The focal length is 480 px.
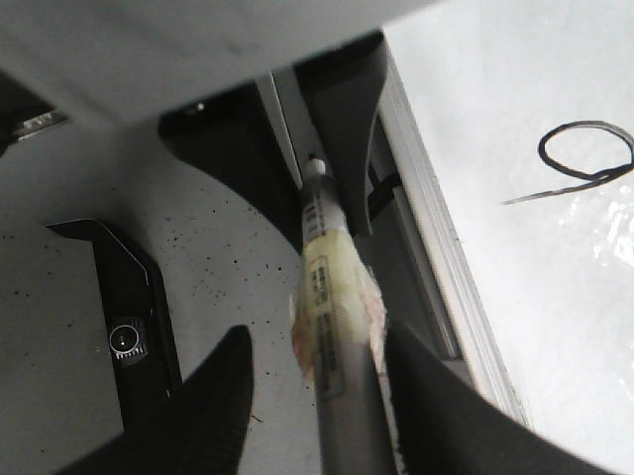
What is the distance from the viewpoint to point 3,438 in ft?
1.747

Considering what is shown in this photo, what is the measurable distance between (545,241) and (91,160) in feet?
3.578

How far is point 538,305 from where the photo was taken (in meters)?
0.256

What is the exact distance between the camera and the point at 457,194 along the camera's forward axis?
0.283 metres

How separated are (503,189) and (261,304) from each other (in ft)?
2.878

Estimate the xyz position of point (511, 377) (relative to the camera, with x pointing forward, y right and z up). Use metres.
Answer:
(0.265, 0.103, -0.082)

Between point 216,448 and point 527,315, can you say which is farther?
point 527,315

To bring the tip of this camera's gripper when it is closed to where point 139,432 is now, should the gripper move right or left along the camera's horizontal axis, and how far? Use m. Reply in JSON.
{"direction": "left", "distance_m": 0.027}

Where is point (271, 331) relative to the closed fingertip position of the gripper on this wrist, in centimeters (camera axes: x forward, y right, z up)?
(96.0, -11.0, -19.9)

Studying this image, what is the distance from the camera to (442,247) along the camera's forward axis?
28.5cm

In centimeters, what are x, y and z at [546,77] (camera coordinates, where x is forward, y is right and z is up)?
(25.3, 11.6, 7.7)

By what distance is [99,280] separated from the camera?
879 mm

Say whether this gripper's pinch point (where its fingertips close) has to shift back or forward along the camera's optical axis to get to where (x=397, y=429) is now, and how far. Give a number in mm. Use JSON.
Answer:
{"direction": "back", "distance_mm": 23}

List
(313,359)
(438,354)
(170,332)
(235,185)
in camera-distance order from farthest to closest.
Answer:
1. (170,332)
2. (438,354)
3. (235,185)
4. (313,359)

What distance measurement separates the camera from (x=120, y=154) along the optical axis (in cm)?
113.8

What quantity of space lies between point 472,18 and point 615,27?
74mm

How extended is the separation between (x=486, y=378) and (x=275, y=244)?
2.923 ft

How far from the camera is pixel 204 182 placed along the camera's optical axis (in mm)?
1156

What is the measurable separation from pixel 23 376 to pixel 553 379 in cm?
59.5

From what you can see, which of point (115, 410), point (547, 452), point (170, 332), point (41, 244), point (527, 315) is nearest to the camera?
point (547, 452)

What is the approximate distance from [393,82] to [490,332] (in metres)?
0.162

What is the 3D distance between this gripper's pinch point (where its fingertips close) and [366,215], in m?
0.057

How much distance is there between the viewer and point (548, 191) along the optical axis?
253mm

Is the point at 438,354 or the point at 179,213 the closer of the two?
the point at 438,354

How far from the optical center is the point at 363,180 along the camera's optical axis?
0.148m

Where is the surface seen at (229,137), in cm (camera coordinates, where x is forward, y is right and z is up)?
(12.4, -2.3, 2.3)

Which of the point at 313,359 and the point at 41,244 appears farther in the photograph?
the point at 41,244
